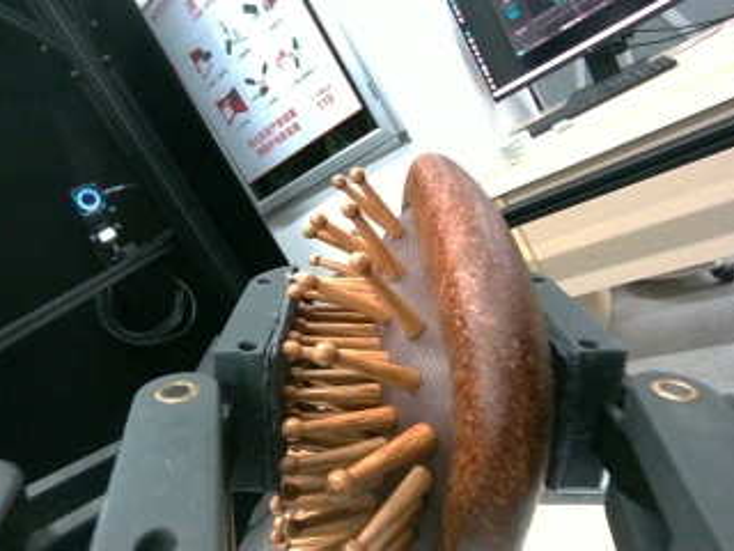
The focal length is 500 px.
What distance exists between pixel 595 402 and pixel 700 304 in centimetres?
176.9

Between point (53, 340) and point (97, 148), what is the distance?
1.709ft

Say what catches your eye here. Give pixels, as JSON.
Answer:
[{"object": "hairbrush", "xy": [471, 379]}]

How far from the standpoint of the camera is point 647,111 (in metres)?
1.040

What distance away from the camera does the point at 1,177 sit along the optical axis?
1.173m

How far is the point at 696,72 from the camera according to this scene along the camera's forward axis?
1.068 meters

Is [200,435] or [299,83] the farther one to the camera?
[299,83]

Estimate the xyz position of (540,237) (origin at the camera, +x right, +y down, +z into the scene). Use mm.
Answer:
(453, -99, 1320)

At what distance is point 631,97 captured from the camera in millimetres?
1177

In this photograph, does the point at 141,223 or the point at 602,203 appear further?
the point at 141,223

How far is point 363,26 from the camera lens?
126.3 cm

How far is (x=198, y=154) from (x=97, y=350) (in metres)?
0.587

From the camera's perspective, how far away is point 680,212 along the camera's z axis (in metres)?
1.149

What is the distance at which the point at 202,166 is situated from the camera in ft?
4.504

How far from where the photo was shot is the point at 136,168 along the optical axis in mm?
1372

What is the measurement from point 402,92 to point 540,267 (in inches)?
23.36

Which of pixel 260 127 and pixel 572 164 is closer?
pixel 572 164

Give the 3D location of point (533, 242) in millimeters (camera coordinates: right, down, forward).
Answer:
(441, -88, 1336)
